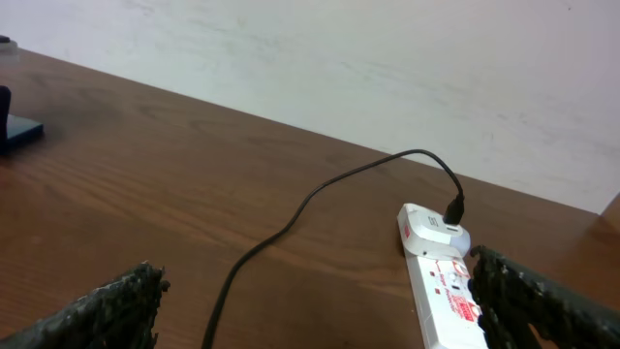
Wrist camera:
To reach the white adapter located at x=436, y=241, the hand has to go right.
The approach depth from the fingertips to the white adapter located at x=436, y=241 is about 197 mm.
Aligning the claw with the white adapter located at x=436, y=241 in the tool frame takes 134 mm right and 130 mm down.
